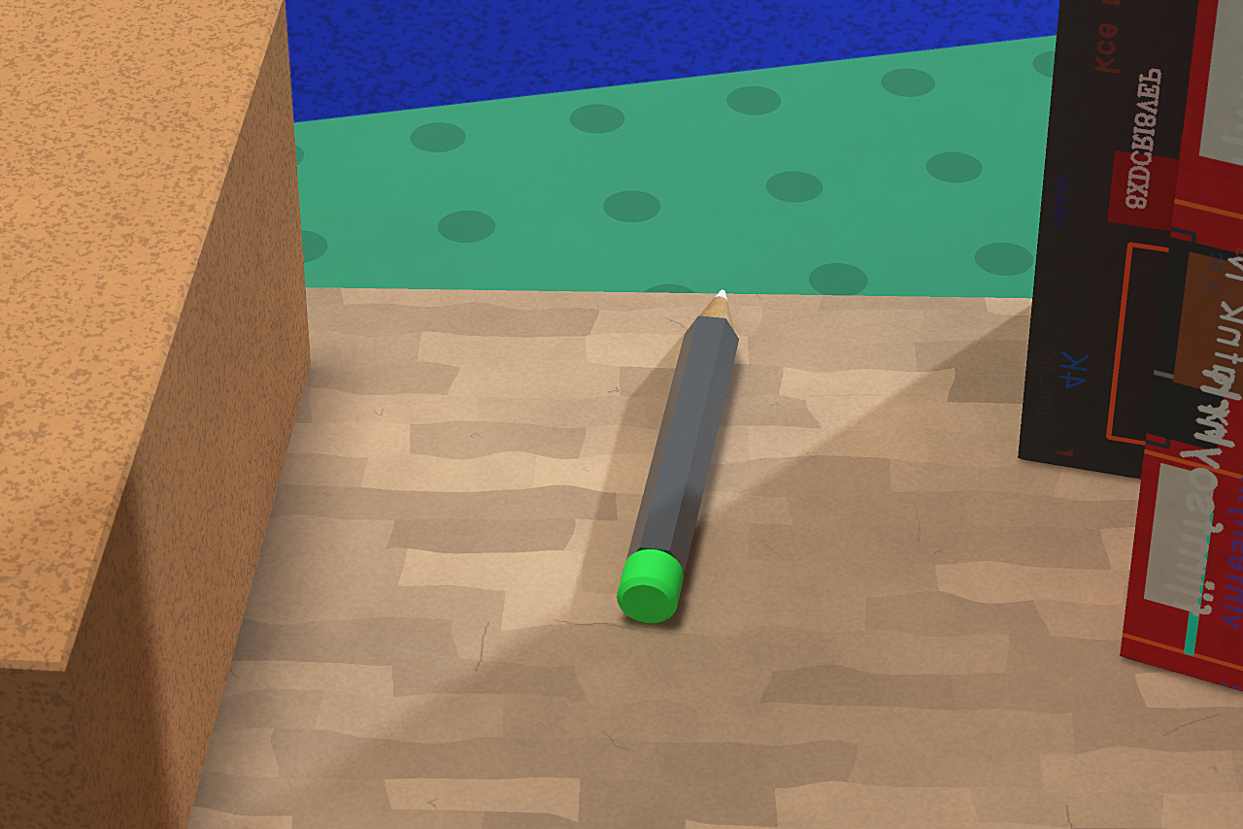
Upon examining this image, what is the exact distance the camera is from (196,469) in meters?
0.506

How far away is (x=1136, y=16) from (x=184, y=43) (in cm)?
15.5

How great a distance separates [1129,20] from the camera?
0.529 meters

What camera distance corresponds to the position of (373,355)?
61.3 cm

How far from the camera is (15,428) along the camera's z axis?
1.525 feet

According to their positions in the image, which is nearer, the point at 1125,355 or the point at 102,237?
the point at 102,237

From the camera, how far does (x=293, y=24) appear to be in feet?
6.308

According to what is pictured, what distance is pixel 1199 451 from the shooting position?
51.4 cm

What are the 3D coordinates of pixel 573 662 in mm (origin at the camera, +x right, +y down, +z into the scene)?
(-8, 41, 545)

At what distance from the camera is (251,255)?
0.544m

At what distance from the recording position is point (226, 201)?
1.705ft

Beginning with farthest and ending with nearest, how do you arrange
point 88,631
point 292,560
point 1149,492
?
point 292,560
point 1149,492
point 88,631

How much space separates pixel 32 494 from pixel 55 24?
126 millimetres

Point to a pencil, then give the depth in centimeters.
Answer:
(679,468), 57.0 centimeters

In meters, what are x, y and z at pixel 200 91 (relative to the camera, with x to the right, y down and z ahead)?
(-0.068, -0.052, 0.536)

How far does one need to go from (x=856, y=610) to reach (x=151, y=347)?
0.452 ft

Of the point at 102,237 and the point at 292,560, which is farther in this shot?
the point at 292,560

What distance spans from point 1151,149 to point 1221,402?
0.178 feet
